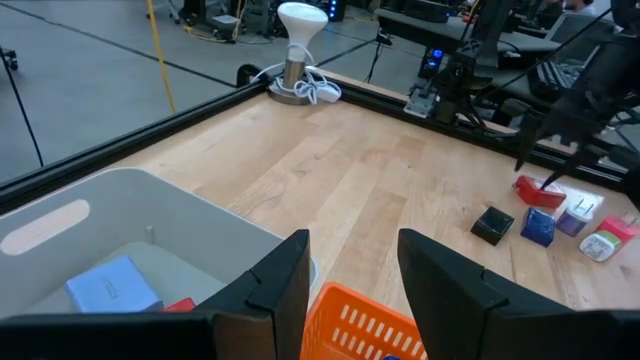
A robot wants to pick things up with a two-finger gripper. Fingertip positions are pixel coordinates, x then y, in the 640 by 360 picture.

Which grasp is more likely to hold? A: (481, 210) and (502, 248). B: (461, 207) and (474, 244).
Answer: A

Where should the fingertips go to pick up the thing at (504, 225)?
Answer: [[471, 216], [512, 240]]

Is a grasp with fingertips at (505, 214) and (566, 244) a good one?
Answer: Yes

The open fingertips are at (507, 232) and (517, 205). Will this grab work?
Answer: No

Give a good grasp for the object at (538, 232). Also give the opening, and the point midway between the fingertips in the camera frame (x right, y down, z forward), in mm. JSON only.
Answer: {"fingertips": [[514, 219], [556, 238]], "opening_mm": 55, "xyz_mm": [291, 62, 441]}

